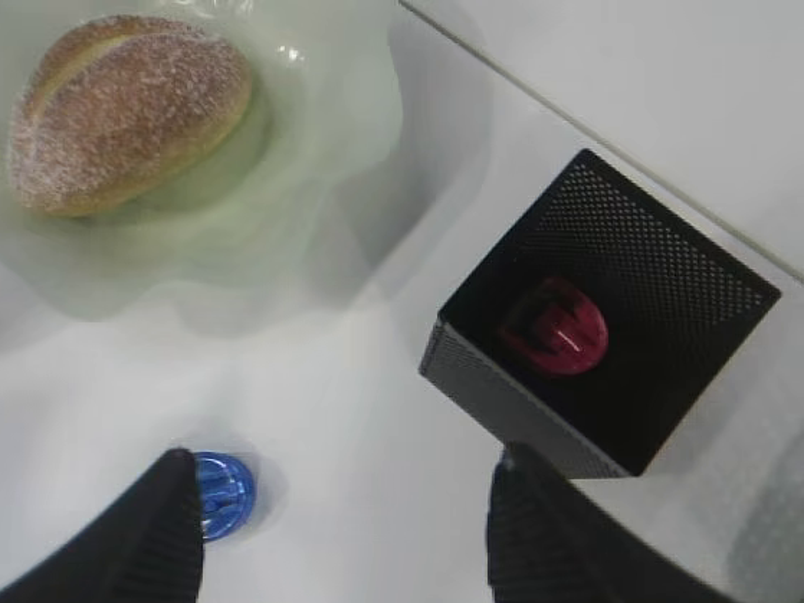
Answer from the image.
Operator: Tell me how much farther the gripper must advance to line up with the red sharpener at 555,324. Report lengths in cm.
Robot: The red sharpener at 555,324 is 16.3 centimetres ahead.
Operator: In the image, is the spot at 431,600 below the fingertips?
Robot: Yes.
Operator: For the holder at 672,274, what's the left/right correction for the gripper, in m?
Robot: 0.111 metres right, roughly.
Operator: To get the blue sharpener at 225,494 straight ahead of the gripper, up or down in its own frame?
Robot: Go down.
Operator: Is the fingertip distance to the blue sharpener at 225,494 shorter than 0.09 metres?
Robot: No
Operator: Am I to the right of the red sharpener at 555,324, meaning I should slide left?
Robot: No
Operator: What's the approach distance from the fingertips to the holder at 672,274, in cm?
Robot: Something like 11.4 centimetres.
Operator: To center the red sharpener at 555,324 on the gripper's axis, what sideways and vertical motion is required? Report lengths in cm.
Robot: Move 9.2 centimetres right and 5.0 centimetres down.
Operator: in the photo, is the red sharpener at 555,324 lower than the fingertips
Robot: No.
